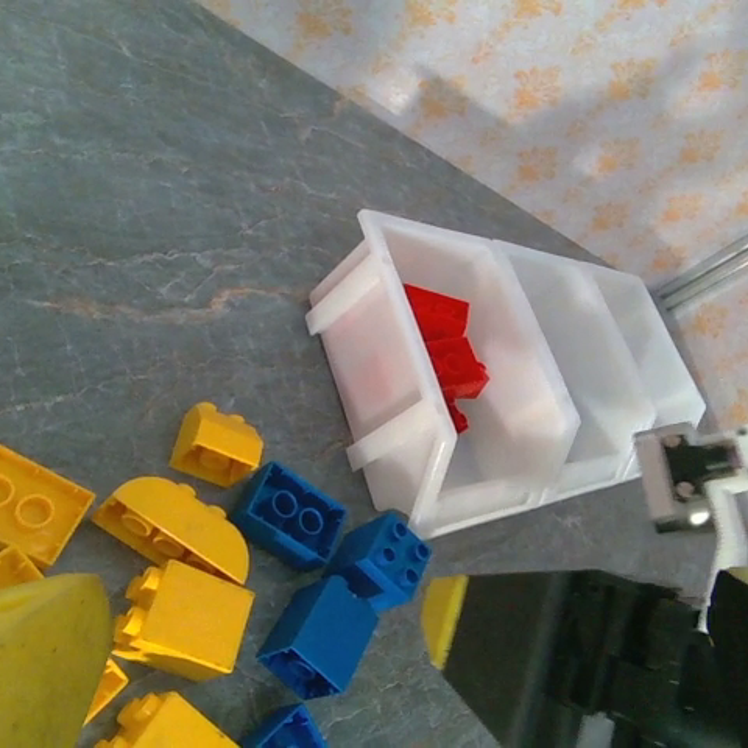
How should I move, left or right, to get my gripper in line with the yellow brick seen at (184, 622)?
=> left
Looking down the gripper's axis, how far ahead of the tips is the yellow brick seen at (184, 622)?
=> 9.6 centimetres
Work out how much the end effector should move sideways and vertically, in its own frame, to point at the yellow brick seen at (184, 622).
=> 8.3 centimetres to the left, then 11.2 centimetres down
